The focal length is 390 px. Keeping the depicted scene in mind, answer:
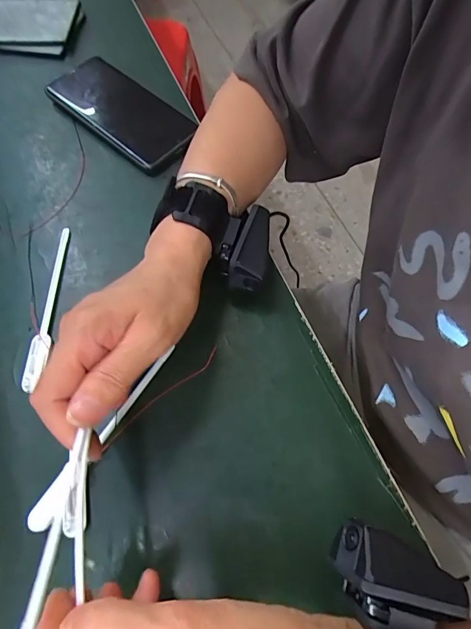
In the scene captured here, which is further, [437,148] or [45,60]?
[45,60]

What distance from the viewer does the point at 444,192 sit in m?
0.251

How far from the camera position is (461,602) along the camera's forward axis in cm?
20.0

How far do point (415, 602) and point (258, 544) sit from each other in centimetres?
9.4

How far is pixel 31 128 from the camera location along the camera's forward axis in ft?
1.302

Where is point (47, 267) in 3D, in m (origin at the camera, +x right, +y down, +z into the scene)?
(-0.161, -0.040, 0.329)

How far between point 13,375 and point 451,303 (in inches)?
12.57

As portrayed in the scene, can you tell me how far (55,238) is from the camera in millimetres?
345

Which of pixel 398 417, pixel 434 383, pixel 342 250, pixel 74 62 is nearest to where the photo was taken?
pixel 434 383

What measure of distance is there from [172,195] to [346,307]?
317 mm

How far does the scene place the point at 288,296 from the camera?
320mm

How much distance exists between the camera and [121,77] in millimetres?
419

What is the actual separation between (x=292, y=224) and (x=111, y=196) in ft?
3.140

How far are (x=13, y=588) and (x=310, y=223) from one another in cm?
117.6

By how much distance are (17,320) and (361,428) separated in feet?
0.908

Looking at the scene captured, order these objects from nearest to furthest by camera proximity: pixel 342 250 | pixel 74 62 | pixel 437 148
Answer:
1. pixel 437 148
2. pixel 74 62
3. pixel 342 250

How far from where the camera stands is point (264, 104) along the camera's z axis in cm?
32.4

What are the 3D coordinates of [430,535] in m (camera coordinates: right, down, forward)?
(0.194, 0.219, 0.383)

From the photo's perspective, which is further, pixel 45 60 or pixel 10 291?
pixel 45 60

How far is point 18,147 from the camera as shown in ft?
1.266

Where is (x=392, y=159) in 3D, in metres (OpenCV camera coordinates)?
(0.120, -0.119, 0.296)

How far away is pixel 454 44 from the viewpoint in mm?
219

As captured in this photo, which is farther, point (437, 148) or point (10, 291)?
point (10, 291)
